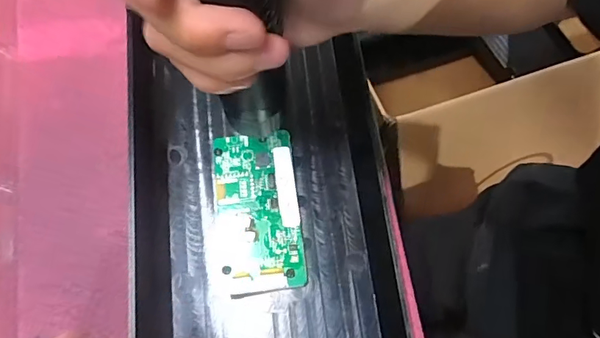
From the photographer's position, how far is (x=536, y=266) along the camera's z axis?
1.307 feet

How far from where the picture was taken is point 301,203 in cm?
28.2

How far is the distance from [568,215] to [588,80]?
0.826 ft

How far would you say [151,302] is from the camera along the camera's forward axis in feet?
0.917

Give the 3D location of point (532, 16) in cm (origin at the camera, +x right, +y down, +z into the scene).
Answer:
(15.6, -10.2, 31.1)

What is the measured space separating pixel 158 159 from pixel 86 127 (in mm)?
54

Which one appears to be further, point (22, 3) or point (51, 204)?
point (22, 3)

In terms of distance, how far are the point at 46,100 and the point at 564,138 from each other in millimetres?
602

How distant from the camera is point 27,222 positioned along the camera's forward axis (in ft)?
0.937

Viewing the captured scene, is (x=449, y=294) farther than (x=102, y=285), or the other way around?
(x=449, y=294)

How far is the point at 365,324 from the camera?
26.0 cm

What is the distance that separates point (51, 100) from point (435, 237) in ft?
1.244

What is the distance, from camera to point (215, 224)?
276mm

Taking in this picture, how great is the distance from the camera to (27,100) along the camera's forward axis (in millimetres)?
314

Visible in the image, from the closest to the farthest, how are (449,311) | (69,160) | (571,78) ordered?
(69,160)
(449,311)
(571,78)

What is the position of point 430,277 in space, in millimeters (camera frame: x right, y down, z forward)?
(131, 109, 468)

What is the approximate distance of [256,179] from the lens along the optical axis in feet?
0.921

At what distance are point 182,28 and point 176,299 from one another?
0.557 ft

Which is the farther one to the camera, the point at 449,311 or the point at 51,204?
the point at 449,311

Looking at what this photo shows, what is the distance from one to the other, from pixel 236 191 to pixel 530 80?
452 millimetres

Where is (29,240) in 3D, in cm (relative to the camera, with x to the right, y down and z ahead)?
(-16.5, 4.4, 28.2)

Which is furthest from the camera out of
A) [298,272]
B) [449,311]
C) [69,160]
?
[449,311]

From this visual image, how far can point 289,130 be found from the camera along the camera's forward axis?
11.47 inches
